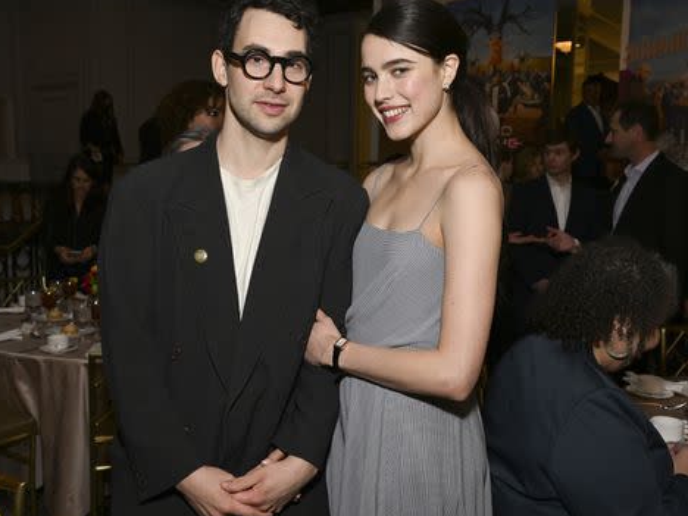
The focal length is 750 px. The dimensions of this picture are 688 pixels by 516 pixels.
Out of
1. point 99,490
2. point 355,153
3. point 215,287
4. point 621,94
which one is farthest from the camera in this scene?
point 355,153

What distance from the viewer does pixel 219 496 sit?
135 centimetres

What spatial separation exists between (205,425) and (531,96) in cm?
577

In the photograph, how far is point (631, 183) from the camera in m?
3.82

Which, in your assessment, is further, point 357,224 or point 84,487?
point 84,487

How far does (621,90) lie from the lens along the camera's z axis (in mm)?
6642

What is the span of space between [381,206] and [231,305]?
1.42 feet

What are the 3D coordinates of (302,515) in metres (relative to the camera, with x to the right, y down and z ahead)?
(-0.08, 0.51, 1.46)

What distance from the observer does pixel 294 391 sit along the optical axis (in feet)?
4.83

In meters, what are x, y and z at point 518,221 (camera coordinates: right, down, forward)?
(0.98, -0.21, 4.22)

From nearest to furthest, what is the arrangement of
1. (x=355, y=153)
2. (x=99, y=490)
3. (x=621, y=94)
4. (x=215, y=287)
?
(x=215, y=287) → (x=99, y=490) → (x=621, y=94) → (x=355, y=153)

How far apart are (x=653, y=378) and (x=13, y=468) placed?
2.83 metres

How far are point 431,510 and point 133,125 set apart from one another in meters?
9.68

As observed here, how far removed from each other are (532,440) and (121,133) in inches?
379

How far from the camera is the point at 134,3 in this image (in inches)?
399

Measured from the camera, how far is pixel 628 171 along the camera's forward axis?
12.6 feet

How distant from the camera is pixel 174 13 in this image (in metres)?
10.8

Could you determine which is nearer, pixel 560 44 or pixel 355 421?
pixel 355 421

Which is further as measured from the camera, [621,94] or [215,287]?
[621,94]

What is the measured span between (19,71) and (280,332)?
32.9 ft

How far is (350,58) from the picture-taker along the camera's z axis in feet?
37.4

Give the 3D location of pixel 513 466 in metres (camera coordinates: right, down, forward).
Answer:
(0.36, 0.44, 1.58)

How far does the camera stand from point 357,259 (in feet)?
5.14
